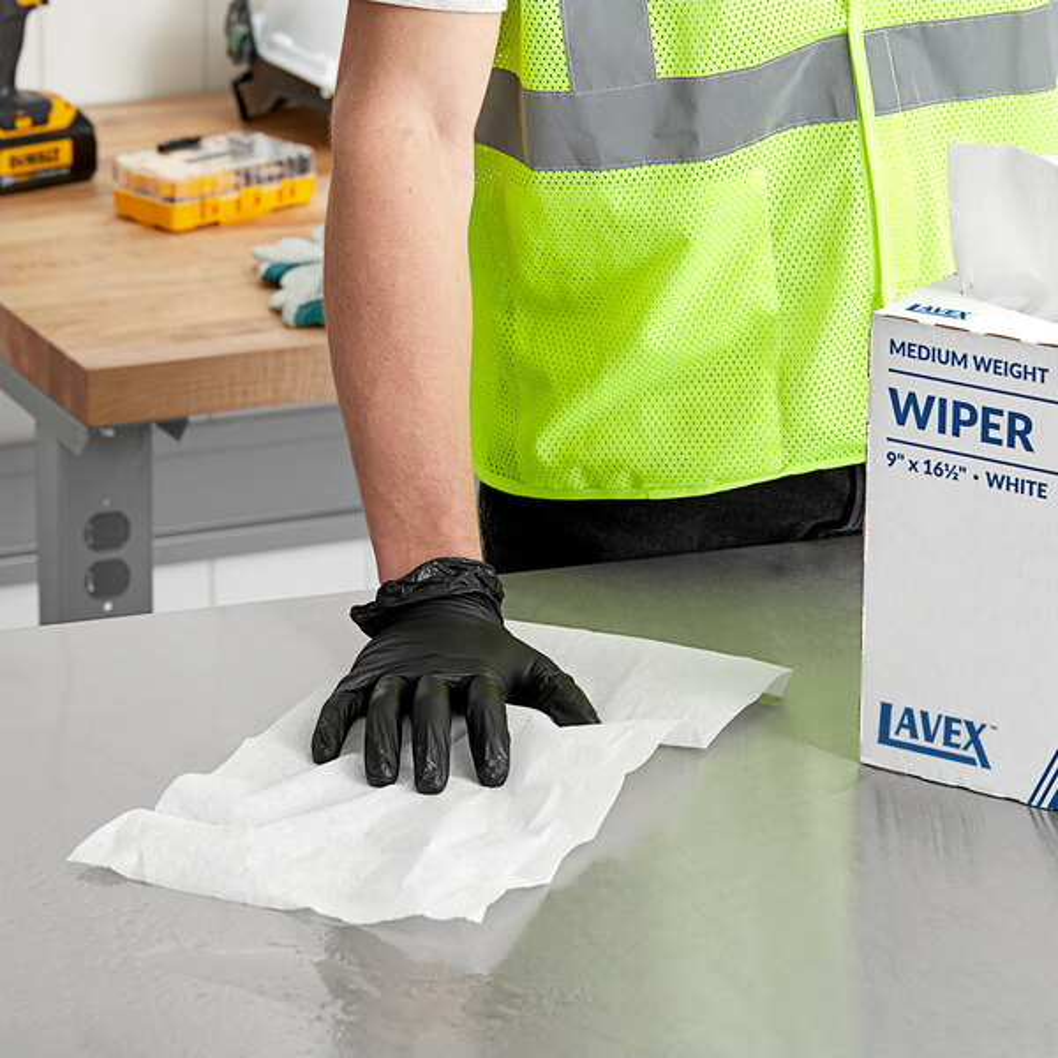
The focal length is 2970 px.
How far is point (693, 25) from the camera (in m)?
1.661
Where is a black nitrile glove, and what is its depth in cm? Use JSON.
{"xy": [443, 676], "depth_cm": 150.4}
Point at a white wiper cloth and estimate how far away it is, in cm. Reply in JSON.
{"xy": [409, 829], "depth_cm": 141.6}
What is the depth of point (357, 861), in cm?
139.6
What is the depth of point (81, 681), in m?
1.583
